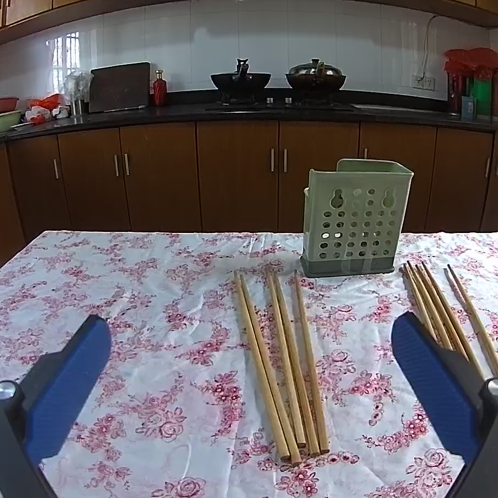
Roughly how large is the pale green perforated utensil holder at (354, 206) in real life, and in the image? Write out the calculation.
True size ≈ 15.2 cm
Edge pixels: (354, 274), (360, 160)
Size in pixels = sqrt((360 - 354)^2 + (274 - 160)^2) = 114 px
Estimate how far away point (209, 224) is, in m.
1.644
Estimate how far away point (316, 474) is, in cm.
18.3
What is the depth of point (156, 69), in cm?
187.6
